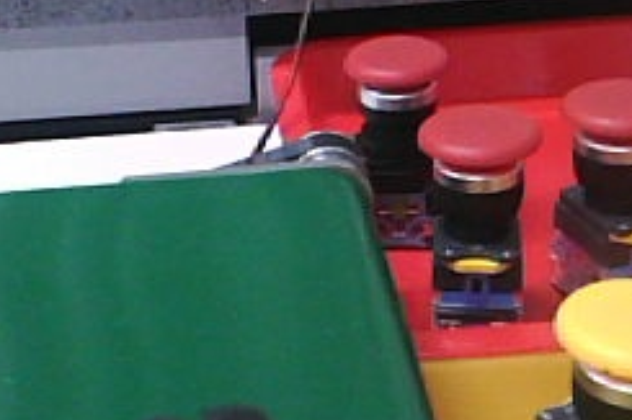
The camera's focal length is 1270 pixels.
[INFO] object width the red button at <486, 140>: 4 cm
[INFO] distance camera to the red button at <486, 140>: 39 cm
